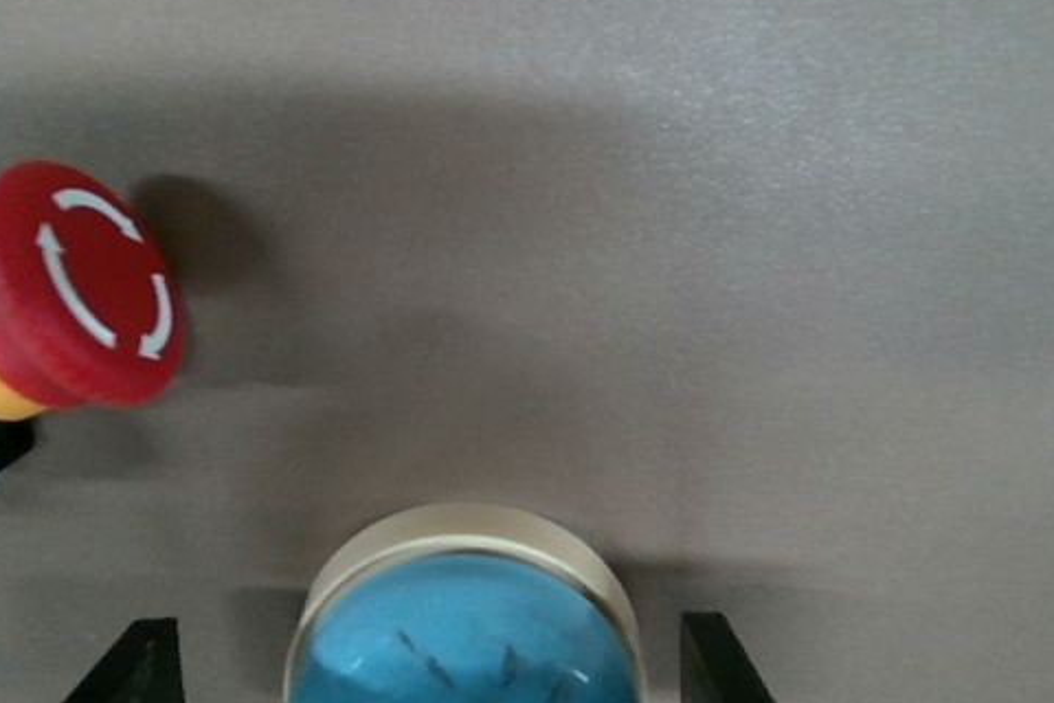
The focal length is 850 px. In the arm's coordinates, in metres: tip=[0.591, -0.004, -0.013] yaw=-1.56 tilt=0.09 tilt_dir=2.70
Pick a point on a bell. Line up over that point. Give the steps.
Bell: at (464, 697)
Where the gripper would land: (430, 631)
Offset right in the image ≈ 0.009 m
Offset up in the image ≈ 0.013 m (measured parallel to the ground, though from here the point appears below the landing spot)
Image right, in the arm's axes = (cos(yaw), sin(yaw)) = (cos(-1.56), sin(-1.56)) = (0.011, -1.000)
Image up, in the arm's axes = (-sin(yaw), cos(yaw)) = (1.000, 0.011)
Move = offset right × image right + offset up × image up = 0.009 × (0.011, -1.000) + 0.013 × (1.000, 0.011) = (0.013, -0.009) m
Target = tip + move = (0.591, -0.004) + (0.013, -0.009) = (0.604, -0.013) m
Distance to move = √(0.013² + (-0.009)²) = 0.016 m
Lined up already (within 0.02 m)? 0.016 < 0.02, so yes
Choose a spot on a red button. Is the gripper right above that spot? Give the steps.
Red button: at (53, 288)
Where the gripper would land: (430, 631)
Offset right in the image ≈ -0.047 m
Offset up in the image ≈ 0.074 m
Image right, in the arm's axes = (cos(yaw), sin(yaw)) = (cos(-1.56), sin(-1.56)) = (0.011, -1.000)
Image up, in the arm's axes = (-sin(yaw), cos(yaw)) = (1.000, 0.011)
Move = offset right × image right + offset up × image up = -0.047 × (0.011, -1.000) + 0.074 × (1.000, 0.011) = (0.073, 0.048) m
Target = tip + move = (0.591, -0.004) + (0.073, 0.048) = (0.664, 0.044) m
Distance to move = √(0.073² + 0.048²) = 0.087 m
Lined up (within 0.02 m)? 0.087 ≥ 0.02, so no
